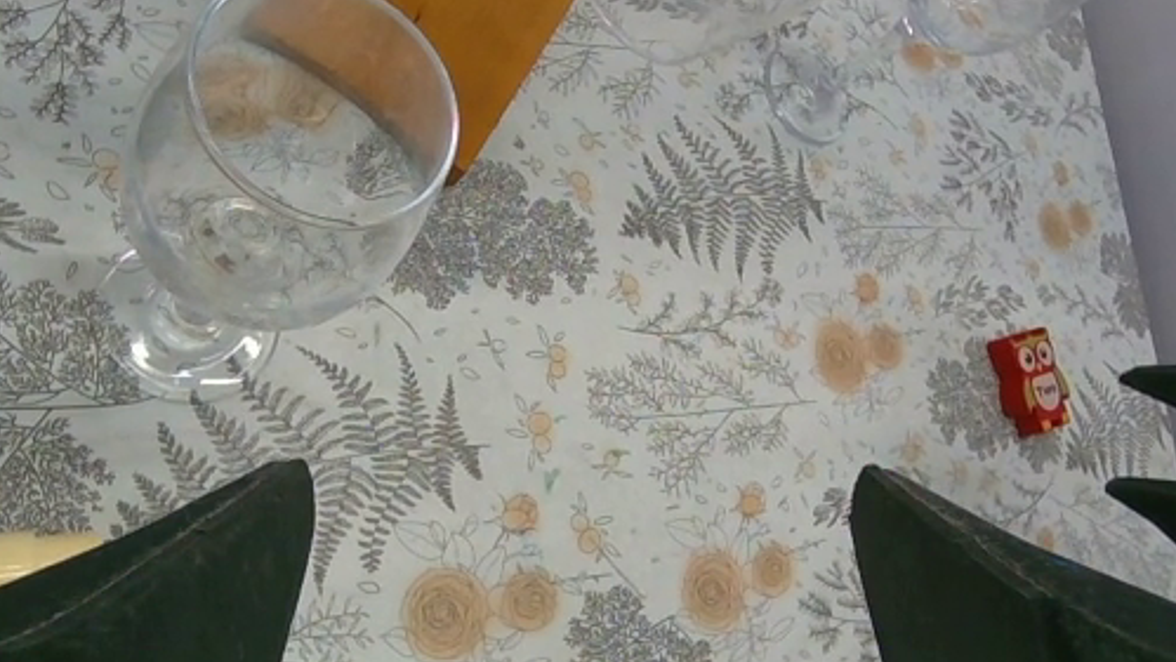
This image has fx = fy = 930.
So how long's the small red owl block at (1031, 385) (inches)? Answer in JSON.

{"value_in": 2.7}

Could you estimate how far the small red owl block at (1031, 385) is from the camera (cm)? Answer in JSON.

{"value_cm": 62.5}

